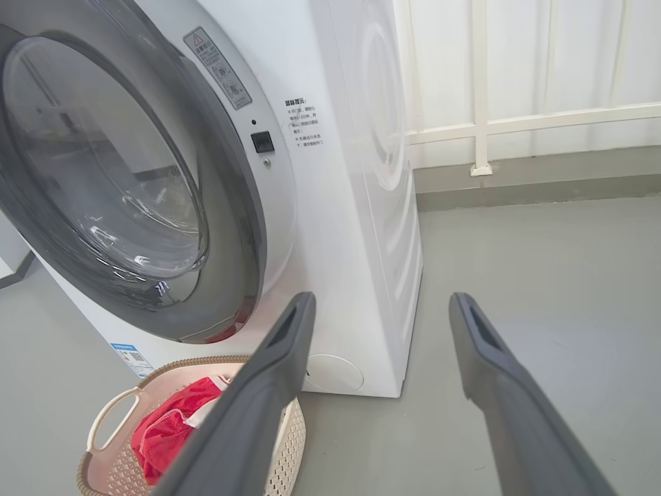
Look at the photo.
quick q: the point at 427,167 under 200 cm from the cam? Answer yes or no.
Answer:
yes
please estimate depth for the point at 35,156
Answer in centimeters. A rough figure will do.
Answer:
about 48 cm
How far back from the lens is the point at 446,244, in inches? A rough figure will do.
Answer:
about 35 in
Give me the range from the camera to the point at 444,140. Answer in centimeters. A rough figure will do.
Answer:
about 104 cm
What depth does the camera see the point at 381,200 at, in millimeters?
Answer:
about 456 mm
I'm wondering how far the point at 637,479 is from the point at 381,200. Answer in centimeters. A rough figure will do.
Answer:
about 48 cm
